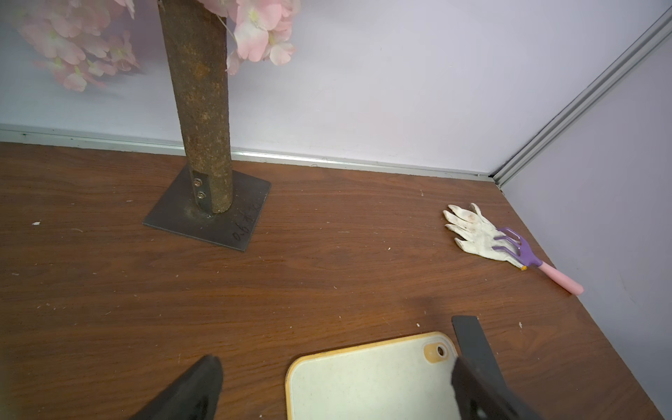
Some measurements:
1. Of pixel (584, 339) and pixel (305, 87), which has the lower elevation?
pixel (584, 339)
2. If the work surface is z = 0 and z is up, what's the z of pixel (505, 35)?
268 millimetres
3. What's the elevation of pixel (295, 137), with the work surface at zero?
34 millimetres
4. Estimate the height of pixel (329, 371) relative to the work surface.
0 millimetres
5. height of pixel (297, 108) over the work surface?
91 millimetres
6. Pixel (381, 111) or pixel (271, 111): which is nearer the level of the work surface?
pixel (271, 111)
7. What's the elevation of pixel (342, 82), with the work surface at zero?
146 millimetres
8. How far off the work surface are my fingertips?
225 millimetres
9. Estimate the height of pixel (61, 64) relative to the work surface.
138 millimetres
